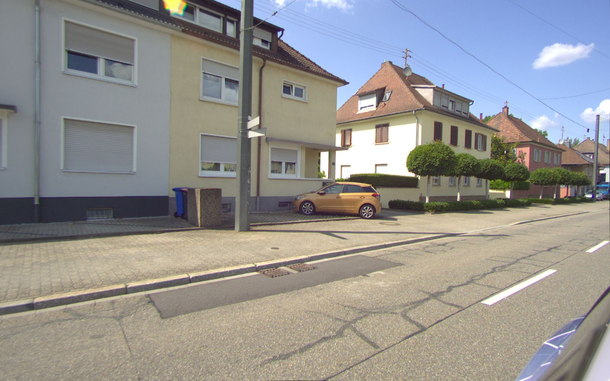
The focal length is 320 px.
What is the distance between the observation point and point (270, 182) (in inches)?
569

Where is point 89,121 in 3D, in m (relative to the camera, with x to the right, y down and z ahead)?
(-6.78, -2.02, 10.13)

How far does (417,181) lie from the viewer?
22.2 metres

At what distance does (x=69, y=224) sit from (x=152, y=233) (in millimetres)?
2616

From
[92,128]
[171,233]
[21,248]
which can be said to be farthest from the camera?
[92,128]

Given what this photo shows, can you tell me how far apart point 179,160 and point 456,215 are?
44.9 feet

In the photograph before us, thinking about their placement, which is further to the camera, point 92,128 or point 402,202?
point 402,202

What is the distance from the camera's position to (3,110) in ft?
28.8

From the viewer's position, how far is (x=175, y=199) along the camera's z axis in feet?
37.1

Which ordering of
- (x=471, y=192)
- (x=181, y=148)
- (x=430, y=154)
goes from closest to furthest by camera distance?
(x=181, y=148) < (x=430, y=154) < (x=471, y=192)

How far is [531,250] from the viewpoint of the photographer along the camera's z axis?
311 inches

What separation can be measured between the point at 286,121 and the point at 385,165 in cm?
1246

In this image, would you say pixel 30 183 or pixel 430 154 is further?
pixel 430 154

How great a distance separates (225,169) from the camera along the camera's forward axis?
532 inches

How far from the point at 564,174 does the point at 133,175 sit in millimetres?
40922

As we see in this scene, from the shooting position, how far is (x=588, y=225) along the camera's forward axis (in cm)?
1361

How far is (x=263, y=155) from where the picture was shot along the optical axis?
46.5 feet

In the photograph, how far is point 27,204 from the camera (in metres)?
9.13

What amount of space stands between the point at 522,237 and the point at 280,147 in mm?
9895

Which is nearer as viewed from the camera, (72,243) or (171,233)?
(72,243)

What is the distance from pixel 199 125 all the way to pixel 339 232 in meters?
6.88

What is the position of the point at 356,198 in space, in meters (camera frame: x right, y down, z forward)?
(2.34, 0.46, 13.32)

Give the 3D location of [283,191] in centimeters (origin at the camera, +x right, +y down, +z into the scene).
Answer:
(-83, 19, 1493)
